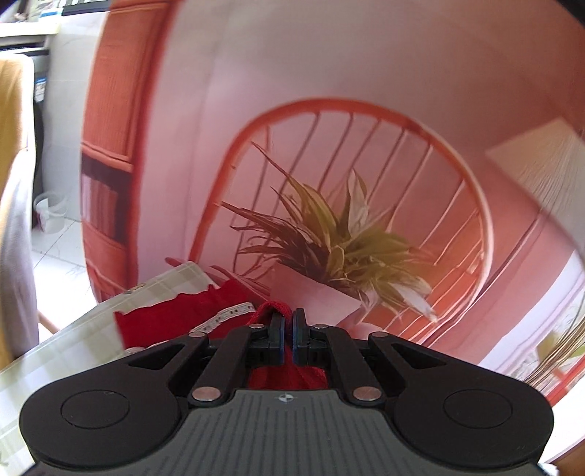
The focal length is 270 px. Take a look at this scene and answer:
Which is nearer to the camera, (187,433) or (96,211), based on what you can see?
(187,433)

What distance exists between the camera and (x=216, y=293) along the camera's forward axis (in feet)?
1.152

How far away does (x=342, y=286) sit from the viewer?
38.6cm

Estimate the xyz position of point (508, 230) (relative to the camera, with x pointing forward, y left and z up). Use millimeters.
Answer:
(275, -286, 25)

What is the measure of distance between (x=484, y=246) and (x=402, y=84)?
0.739ft

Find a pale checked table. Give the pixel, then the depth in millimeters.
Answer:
[73,340], 211 millimeters

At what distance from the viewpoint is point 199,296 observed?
1.111ft

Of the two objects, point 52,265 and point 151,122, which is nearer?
point 151,122

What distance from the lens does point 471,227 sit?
0.961 ft

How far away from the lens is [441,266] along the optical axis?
1.078 feet

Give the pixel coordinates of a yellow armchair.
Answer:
(14, 183)

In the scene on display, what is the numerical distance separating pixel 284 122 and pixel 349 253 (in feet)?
0.618

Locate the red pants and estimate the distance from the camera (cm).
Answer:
(171, 318), 29.3 cm

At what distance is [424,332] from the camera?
0.381 m

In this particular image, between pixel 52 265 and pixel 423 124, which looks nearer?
pixel 423 124

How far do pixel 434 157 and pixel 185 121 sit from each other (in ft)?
1.093

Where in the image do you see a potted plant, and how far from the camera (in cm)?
[340, 241], 36.0 cm

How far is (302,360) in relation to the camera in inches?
4.02

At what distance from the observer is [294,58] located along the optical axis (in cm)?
27.5

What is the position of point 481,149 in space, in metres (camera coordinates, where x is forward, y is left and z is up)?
(0.250, -0.226, 0.116)

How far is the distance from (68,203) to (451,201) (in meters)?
1.712
